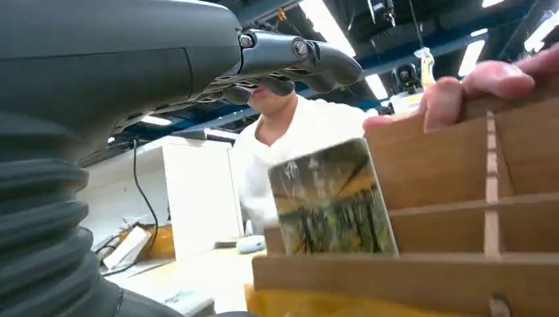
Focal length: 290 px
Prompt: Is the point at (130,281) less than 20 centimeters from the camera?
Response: no

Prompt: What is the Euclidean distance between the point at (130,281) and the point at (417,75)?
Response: around 208.0 centimeters

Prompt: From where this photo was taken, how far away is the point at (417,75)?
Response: around 196.0 centimeters

